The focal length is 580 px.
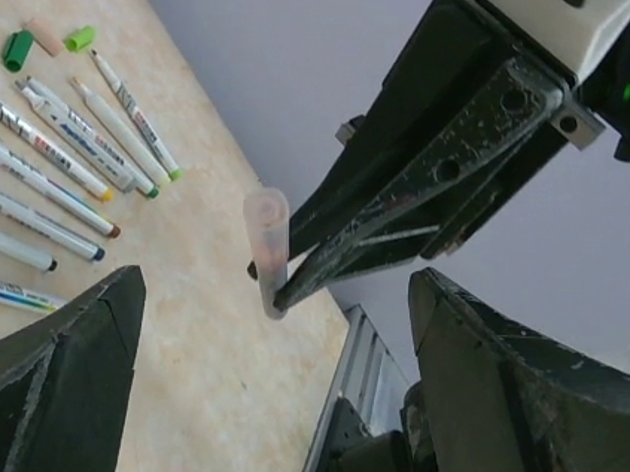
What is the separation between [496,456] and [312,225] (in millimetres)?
138

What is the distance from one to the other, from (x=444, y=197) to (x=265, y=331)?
32.7 cm

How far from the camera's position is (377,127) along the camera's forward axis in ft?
0.730

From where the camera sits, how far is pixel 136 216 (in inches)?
17.20

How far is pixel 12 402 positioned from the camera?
2.95 inches

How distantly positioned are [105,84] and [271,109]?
280 millimetres

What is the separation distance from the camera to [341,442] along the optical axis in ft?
1.750

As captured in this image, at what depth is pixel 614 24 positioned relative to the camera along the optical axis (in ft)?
0.658

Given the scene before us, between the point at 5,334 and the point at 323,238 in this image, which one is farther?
the point at 5,334

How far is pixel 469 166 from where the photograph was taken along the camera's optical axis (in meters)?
0.210

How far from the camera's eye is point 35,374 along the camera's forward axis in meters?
0.082

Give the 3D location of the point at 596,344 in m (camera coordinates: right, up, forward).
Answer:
(0.350, -0.135, 0.756)

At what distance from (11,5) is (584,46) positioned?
1.334ft

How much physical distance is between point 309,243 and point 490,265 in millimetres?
572

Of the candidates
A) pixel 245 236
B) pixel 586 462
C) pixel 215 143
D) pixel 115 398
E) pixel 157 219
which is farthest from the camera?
pixel 215 143

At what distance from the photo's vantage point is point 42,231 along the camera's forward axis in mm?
334

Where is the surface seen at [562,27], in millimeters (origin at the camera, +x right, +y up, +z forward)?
(86, 73, 204)

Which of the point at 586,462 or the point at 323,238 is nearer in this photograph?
the point at 586,462

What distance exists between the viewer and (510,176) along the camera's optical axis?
0.240m

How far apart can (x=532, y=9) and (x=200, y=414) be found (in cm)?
31.4

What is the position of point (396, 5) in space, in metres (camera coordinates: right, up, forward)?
(0.096, 0.271, 0.678)

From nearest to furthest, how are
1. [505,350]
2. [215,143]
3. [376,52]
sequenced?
[505,350] < [215,143] < [376,52]

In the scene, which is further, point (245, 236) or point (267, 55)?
point (267, 55)
